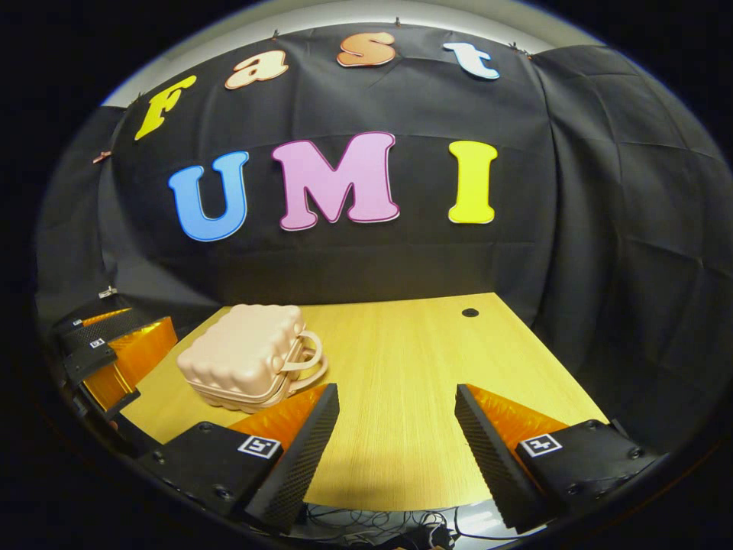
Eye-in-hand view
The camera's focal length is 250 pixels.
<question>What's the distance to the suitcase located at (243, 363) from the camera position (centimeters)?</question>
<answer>35.4 cm</answer>
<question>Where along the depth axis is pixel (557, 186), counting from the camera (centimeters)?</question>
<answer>63.5 cm</answer>
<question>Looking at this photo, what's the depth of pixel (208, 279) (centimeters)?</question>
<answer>82.0 cm</answer>
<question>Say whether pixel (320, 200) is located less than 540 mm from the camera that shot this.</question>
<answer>no</answer>
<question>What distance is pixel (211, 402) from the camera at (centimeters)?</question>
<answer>36.7 cm</answer>
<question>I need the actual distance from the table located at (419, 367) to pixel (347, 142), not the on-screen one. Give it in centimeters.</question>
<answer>69.9 cm</answer>
